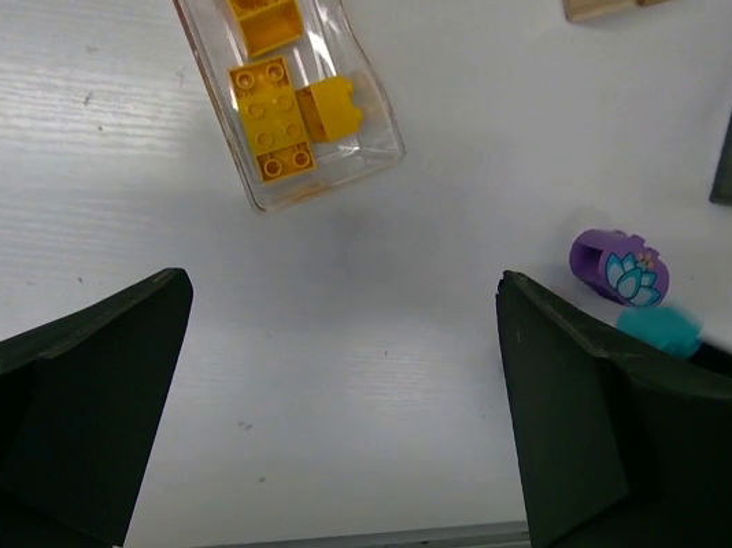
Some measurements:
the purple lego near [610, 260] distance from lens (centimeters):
35
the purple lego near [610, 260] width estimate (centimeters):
4
